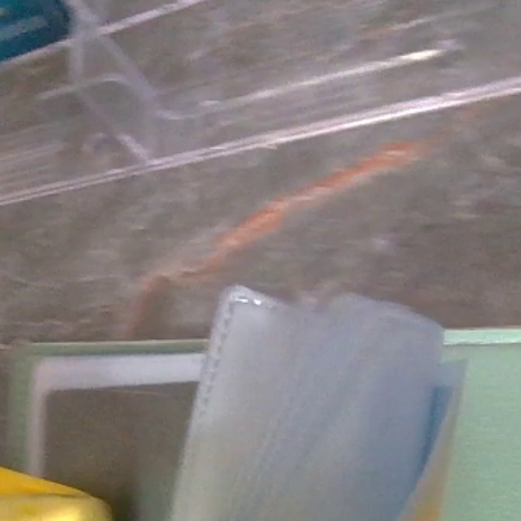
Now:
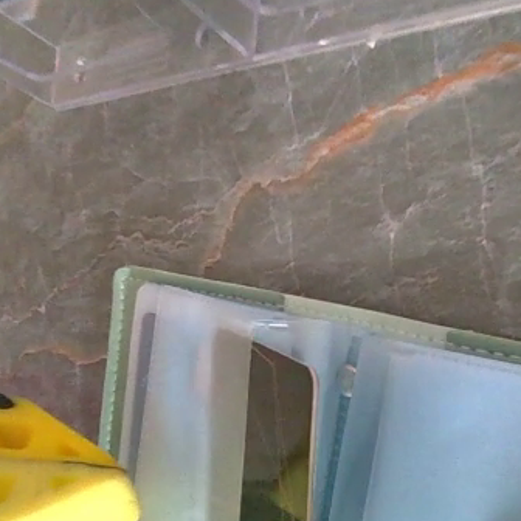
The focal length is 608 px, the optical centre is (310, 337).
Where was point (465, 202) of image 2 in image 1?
[377, 273]
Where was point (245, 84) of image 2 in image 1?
[142, 187]
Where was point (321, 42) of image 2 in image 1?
[219, 147]
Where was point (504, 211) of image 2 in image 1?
[413, 278]
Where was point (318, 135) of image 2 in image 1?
[225, 228]
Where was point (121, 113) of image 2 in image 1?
out of view
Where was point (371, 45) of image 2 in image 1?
[270, 148]
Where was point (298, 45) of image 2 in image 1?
[197, 150]
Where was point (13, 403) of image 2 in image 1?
moved
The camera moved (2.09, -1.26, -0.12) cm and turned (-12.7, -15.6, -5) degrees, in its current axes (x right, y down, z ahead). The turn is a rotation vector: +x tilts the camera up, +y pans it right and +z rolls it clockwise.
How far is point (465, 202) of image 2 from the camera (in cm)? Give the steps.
Same point in image 1: (377, 273)
Lens distortion: small
With the camera's turn undone = (377, 273) rotated by (12.7, 15.6, 5) degrees = (576, 135)
Disparity in x = 576 − 465 = 111 px
Pixels from centre = 576 − 310 = 266 px
Depth = (focal length × move right − pixels from centre × move ahead) ÷ disparity = (608 × 2.09 − 266 × (-0.12)) ÷ 111 = (1270.72 − (-31.92)) ÷ 111 = 1302.64 ÷ 111 = 11.7 cm
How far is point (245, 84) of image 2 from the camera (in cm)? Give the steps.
Same point in image 1: (142, 187)
Lens distortion: small
With the camera's turn undone = (142, 187) rotated by (12.7, 15.6, 5) degrees = (326, 33)
Disparity in x = 326 − 245 = 81 px
Pixels from centre = 326 − 310 = 16 px
Depth = (focal length × move right − pixels from centre × move ahead) ÷ disparity = (608 × 2.09 − 16 × (-0.12)) ÷ 81 = (1270.72 − (-1.92)) ÷ 81 = 1272.64 ÷ 81 = 15.7 cm
